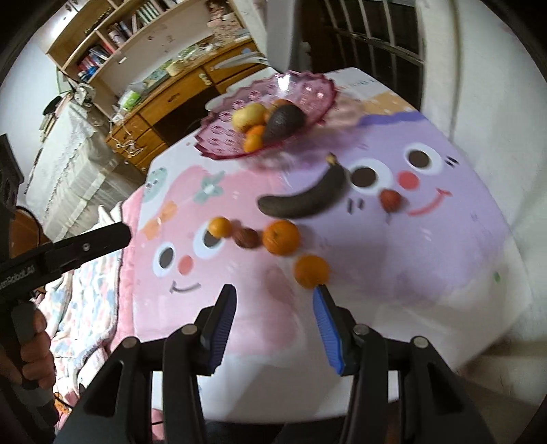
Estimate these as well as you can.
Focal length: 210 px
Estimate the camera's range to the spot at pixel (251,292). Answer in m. 0.265 metres.
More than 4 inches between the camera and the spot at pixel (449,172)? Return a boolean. True
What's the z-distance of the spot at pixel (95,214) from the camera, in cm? 130.4 centimetres.
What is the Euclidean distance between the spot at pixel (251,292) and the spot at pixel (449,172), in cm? 33.8 centimetres.
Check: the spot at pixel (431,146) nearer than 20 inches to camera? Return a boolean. True
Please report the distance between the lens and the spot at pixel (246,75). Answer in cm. 94.4 centimetres.
